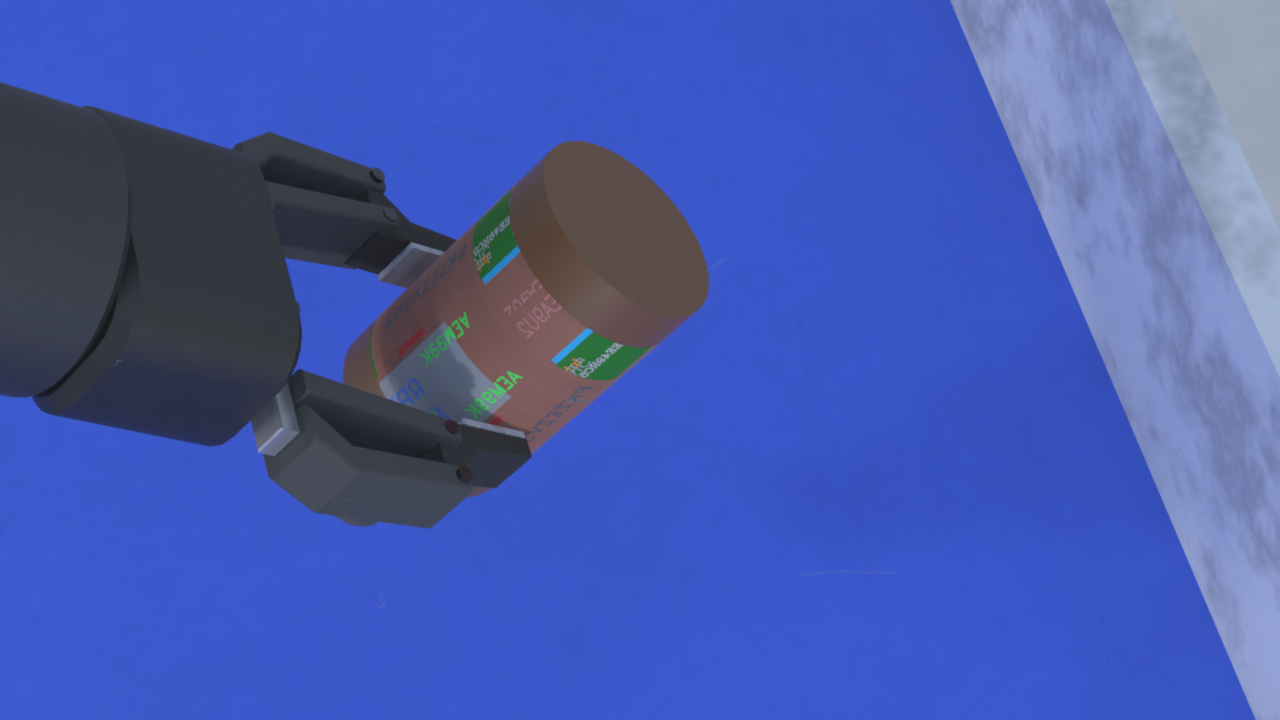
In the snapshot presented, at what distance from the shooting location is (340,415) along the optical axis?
58.7 centimetres

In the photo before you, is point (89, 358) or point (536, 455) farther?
point (536, 455)

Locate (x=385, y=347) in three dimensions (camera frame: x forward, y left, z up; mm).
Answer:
(639, 72, 4)

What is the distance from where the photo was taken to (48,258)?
519 millimetres

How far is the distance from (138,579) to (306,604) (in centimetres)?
5.9

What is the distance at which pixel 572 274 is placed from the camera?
0.598 m

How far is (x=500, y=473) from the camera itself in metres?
0.632

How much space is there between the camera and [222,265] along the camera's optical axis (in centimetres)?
55.9

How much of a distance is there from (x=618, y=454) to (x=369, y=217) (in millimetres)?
188

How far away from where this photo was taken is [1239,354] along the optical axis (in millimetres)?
691

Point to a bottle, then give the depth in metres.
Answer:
(539, 300), 0.605 metres

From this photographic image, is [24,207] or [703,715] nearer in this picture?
[24,207]

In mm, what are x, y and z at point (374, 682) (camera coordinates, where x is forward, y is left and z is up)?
(759, 89, -108)

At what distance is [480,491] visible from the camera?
659 mm

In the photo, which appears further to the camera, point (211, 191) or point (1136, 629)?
point (1136, 629)

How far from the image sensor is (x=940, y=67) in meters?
0.874

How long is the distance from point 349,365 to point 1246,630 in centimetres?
31.0

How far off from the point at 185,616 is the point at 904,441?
0.844 feet
